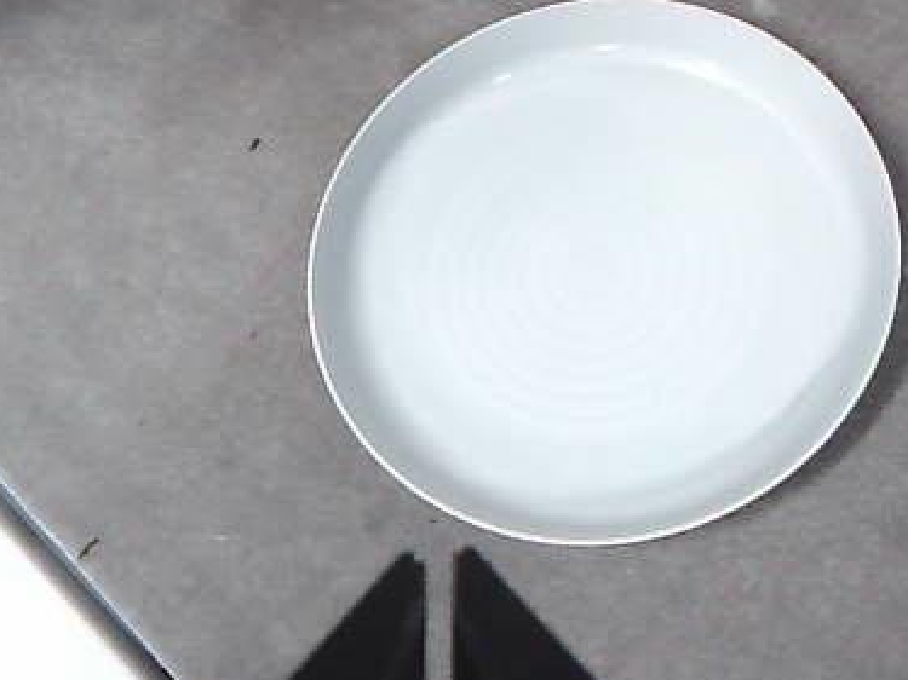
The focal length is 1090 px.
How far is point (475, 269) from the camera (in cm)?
37.0
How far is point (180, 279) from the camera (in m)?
0.41
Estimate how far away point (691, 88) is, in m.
0.37
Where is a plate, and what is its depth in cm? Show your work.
Pixel: (604, 262)
Edges: (308, 272), (897, 272)
Apparent size = 897 − 308 = 589 px
True size ≈ 18.5 cm
Distance = focal length × true size / apparent size = 1090 × 18.5 / 589 = 34.2 cm
